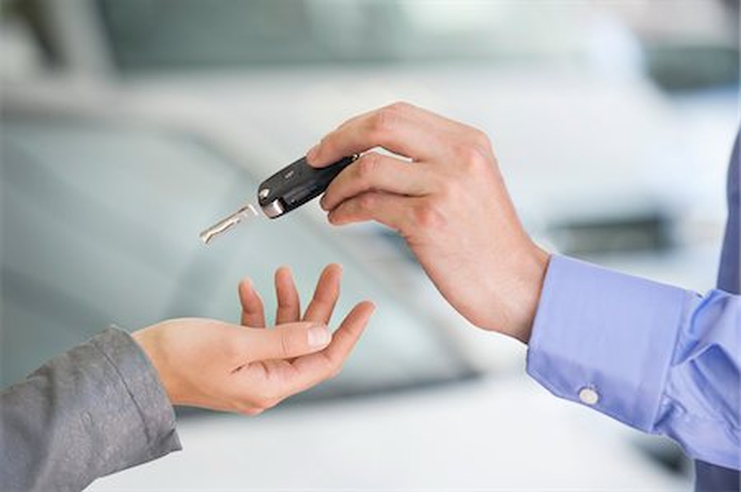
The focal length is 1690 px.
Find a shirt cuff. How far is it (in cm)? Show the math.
Position in the image: (605, 339)
Edges: (550, 260), (657, 412)
Size in pixels = √((657 − 550)² + (412 − 260)²) = 186 px
True size ≈ 11.9 cm
Distance = focal length × true size ÷ size in pixels = 1690 × 11.9 ÷ 186 = 108.1 cm
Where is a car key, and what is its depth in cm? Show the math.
Position in the image: (284, 193)
Edges: (201, 237), (356, 155)
Size in pixels = √((356 − 201)² + (237 − 155)²) = 175 px
True size ≈ 11.2 cm
Distance = focal length × true size ÷ size in pixels = 1690 × 11.2 ÷ 175 = 108.2 cm
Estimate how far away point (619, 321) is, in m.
1.085
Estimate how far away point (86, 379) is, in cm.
100.7
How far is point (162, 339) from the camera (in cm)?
106.0
